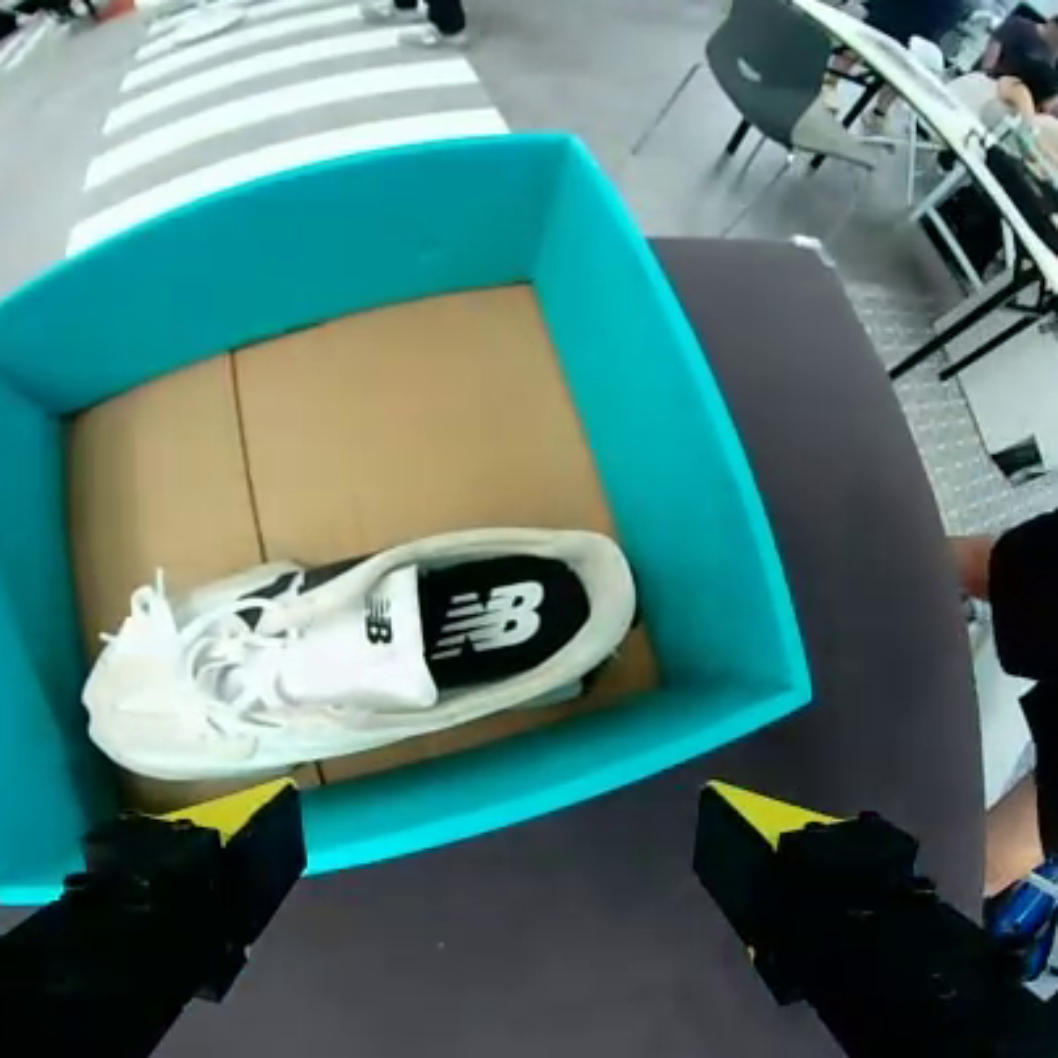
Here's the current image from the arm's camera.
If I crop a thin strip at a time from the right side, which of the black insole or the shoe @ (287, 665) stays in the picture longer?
the shoe

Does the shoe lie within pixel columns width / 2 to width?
no

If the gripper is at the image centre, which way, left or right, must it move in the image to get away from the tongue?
right

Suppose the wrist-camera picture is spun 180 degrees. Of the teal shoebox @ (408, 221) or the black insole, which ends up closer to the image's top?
the black insole

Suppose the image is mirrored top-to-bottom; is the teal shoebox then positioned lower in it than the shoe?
yes

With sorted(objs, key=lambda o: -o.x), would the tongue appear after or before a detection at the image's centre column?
after

